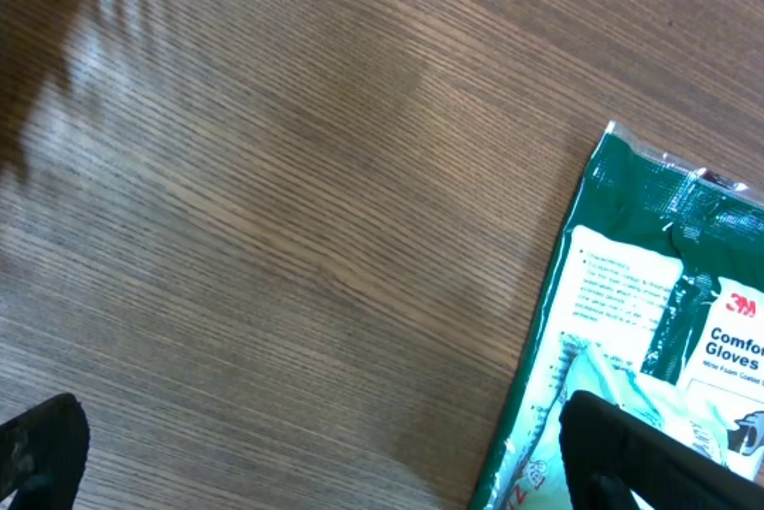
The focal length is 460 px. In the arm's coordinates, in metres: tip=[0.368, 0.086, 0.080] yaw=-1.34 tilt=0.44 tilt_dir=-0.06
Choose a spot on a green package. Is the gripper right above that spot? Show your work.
Green package: pixel (660, 285)
Going straight down, the gripper lands at: (292, 329)
Offset right in the image ≈ 0.162 m
Offset up in the image ≈ 0.018 m
Image right, in the arm's axes = (cos(yaw), sin(yaw)) = (cos(-1.34), sin(-1.34)) = (0.229, -0.973)
Image up, in the arm's axes = (-sin(yaw), cos(yaw)) = (0.973, 0.229)
Move = offset right × image right + offset up × image up = 0.162 × (0.229, -0.973) + 0.018 × (0.973, 0.229) = (0.055, -0.154) m
New position = tip + move = (0.368, 0.086) + (0.055, -0.154) = (0.423, -0.068) m
Distance to move = √(0.055² + (-0.154)²) = 0.164 m
Lined up (within 0.02 m)? 0.164 ≥ 0.02, so no
